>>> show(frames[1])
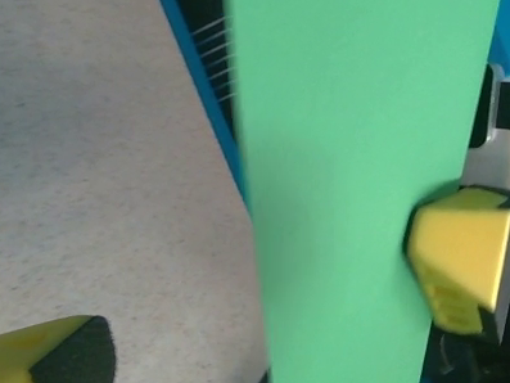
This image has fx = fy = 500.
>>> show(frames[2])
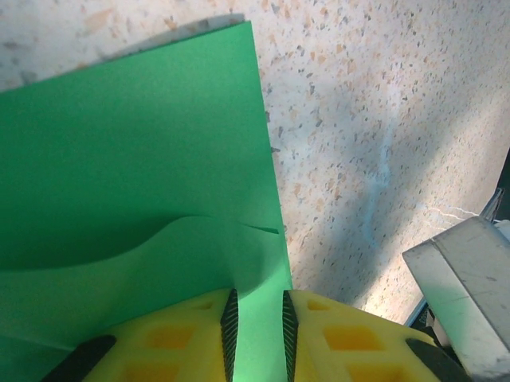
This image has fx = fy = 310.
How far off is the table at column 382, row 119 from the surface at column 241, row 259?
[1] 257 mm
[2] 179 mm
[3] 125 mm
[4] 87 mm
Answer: 4
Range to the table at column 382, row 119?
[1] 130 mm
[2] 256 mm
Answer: 1
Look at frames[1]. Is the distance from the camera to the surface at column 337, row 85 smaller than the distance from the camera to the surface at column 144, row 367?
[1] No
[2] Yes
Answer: 2
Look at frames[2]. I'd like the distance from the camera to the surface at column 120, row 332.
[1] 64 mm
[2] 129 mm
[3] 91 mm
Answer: 1
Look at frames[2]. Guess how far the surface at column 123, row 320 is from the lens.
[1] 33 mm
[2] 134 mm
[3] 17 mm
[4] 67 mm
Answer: 4
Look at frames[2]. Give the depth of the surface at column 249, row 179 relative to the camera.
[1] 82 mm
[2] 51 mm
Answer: 1
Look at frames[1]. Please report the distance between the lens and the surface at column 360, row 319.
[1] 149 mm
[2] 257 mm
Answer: 1
